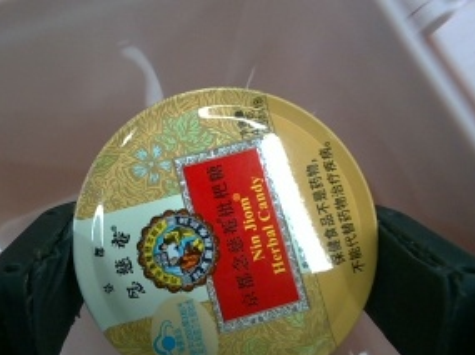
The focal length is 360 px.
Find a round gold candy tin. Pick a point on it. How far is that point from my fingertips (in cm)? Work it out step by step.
Where the fingertips would meet: pixel (214, 227), depth ≈ 11.2 cm
Round gold candy tin: pixel (224, 220), depth ≈ 8.0 cm
Forward = object depth − fingertip depth = 8.0 − 11.2 = -3.2 cm
Right of the fingertips ≈ 0.0 cm
Down from the fingertips ≈ -0.4 cm
Distance = √(forward² + right² + down²) = √((-3.2)² + 0.0² + (-0.4)²) = 3.2 cm
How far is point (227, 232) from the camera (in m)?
0.080
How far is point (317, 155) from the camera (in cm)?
8.1
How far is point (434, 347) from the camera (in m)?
0.066
